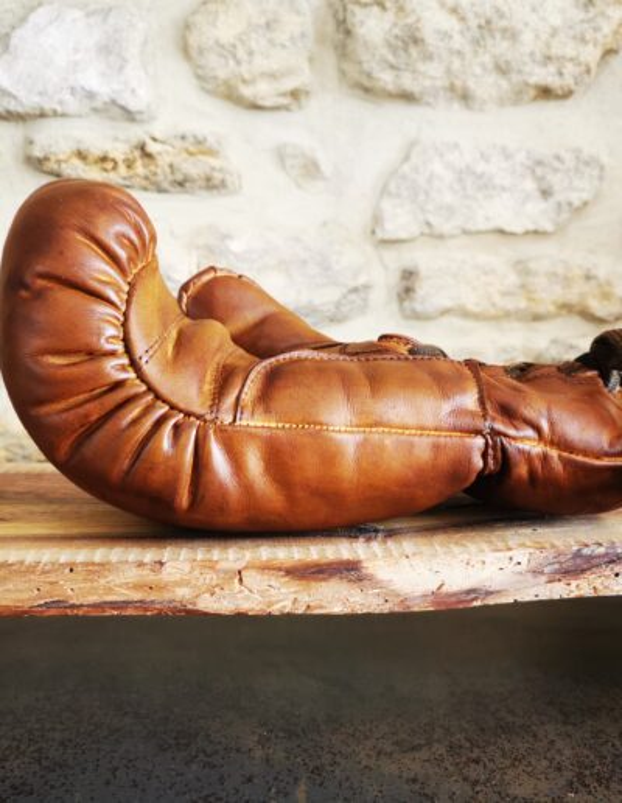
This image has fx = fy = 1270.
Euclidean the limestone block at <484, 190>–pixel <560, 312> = 4.6 inches
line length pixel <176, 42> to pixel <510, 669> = 18.7 inches
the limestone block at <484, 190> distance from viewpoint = 36.8 inches
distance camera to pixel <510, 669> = 30.7 inches
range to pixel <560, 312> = 38.5 inches
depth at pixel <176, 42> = 34.3 inches
